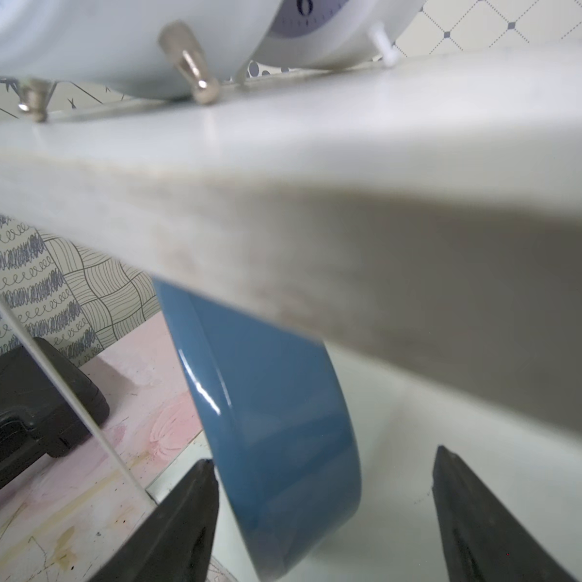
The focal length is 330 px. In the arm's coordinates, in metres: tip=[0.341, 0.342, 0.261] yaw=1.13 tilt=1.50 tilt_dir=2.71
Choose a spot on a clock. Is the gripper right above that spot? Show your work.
Clock: pixel (319, 33)
Where the gripper would land: below the image
Error right in the image ~ 0.008 m
Error up in the image ~ 0.075 m
Image right, in the arm's axes = (cos(yaw), sin(yaw)) = (cos(1.13), sin(1.13)) = (0.427, 0.904)
Image up, in the arm's axes = (-sin(yaw), cos(yaw)) = (-0.904, 0.427)
Move = error right * image right + error up * image up = 0.008 * (0.427, 0.904) + 0.075 * (-0.904, 0.427) = (-0.064, 0.039) m
Goal = tip + move = (0.341, 0.342) + (-0.064, 0.039) = (0.277, 0.381) m
Distance to move = sqrt((-0.064)**2 + 0.039**2) = 0.075 m
Lined up (within 0.02 m)? 0.075 >= 0.02, so no
